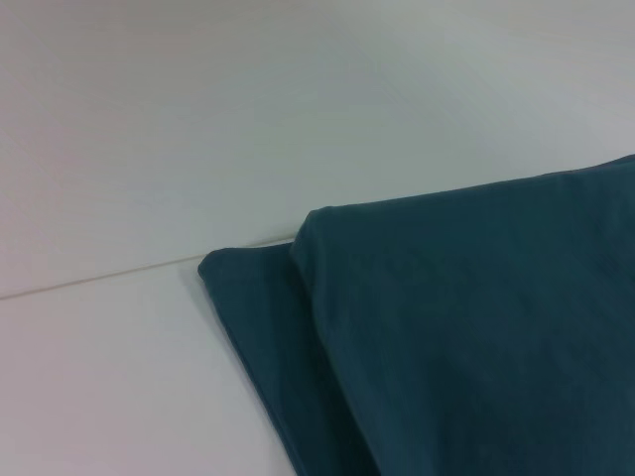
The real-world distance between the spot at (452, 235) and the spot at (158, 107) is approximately 25 cm.
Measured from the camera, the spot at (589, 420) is 27 cm away.
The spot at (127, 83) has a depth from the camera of 49 cm.
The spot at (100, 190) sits 38 cm from the camera.
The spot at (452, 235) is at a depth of 36 cm.
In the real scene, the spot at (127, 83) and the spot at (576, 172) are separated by 35 cm, point to point.
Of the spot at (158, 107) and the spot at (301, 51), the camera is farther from the spot at (301, 51).
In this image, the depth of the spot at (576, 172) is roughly 42 cm.
